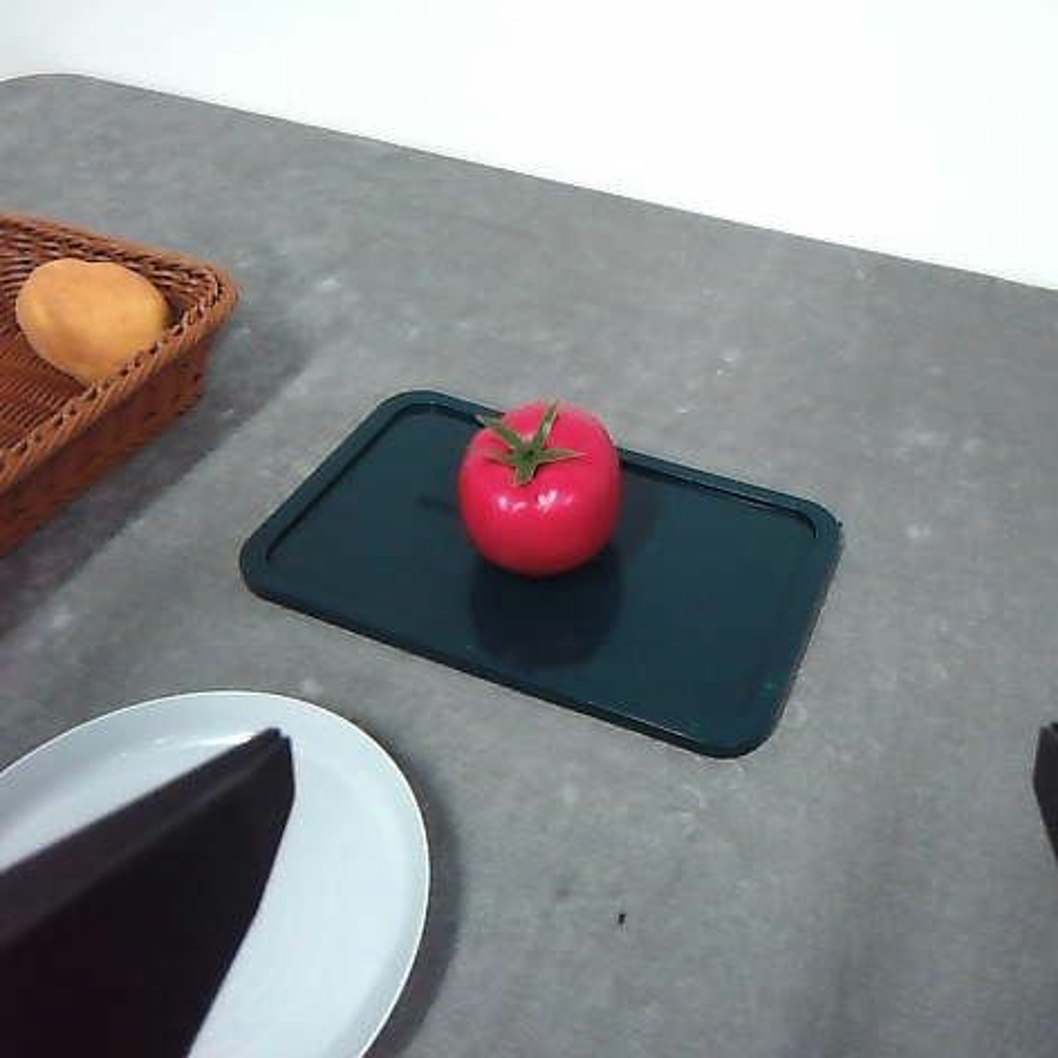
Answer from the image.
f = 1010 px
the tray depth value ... 47.8 cm
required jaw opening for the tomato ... 7.5 cm
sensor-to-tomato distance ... 45.5 cm
